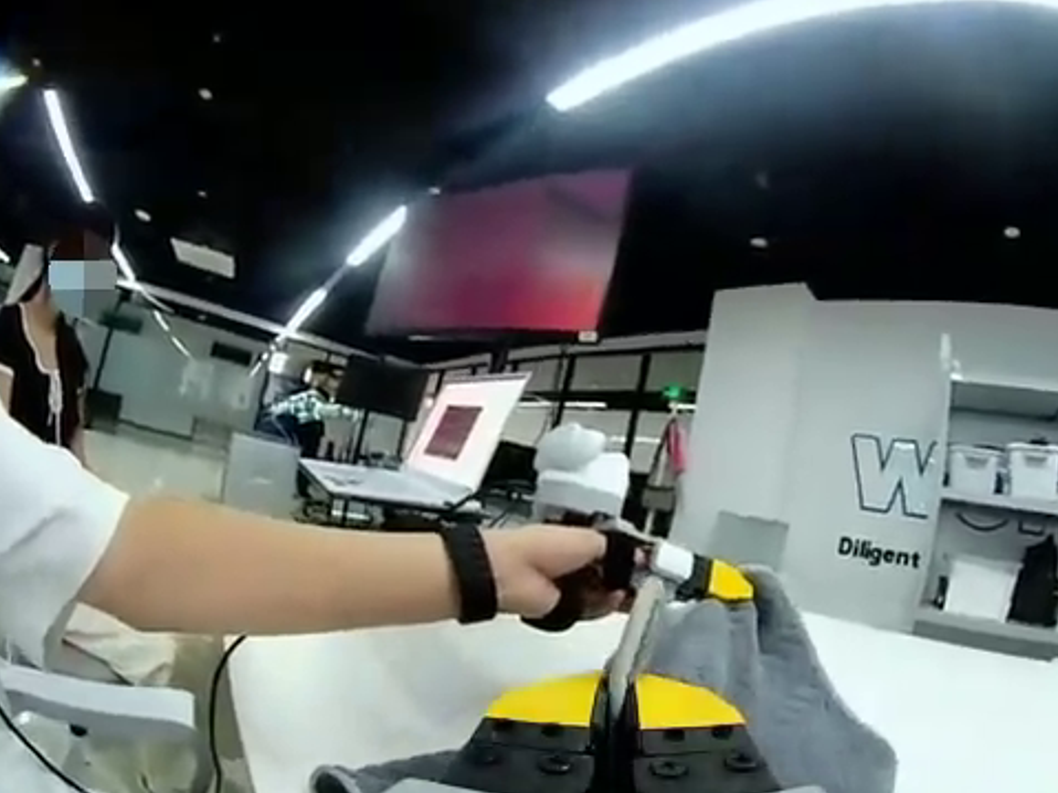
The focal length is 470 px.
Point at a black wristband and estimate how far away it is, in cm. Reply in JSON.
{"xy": [467, 548], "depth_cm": 27.8}
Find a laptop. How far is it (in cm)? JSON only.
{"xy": [460, 429], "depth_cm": 87.1}
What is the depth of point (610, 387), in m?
4.709
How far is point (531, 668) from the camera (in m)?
0.447
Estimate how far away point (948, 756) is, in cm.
29.7
